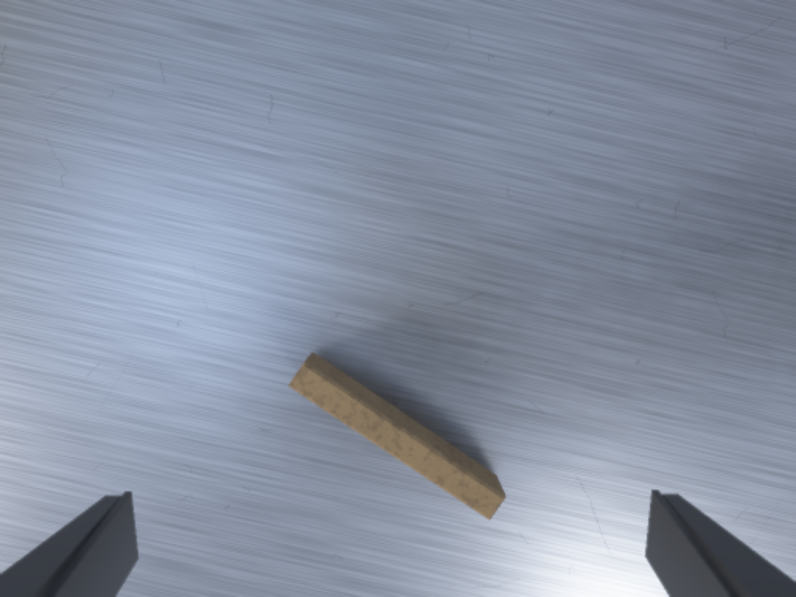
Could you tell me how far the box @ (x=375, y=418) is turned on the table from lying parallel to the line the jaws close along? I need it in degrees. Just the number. 34
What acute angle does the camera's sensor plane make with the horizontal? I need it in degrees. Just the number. 4
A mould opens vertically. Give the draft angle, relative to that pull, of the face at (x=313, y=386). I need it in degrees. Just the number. 90
